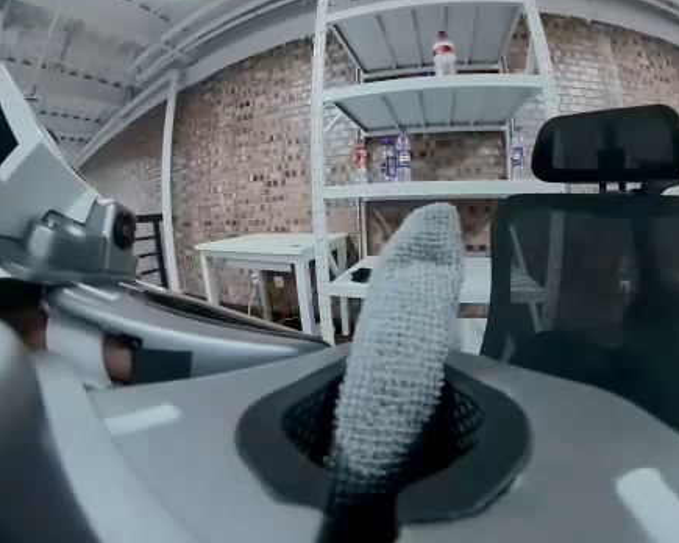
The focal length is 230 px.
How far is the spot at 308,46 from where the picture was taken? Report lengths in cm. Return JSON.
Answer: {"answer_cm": 135}
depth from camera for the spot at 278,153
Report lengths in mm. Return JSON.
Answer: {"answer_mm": 1706}
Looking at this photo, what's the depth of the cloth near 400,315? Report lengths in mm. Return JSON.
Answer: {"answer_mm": 79}
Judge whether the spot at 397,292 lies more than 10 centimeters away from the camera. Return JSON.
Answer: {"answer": false}
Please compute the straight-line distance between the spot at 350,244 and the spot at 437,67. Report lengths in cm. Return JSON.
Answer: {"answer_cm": 120}
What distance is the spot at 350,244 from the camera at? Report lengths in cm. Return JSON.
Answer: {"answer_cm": 165}
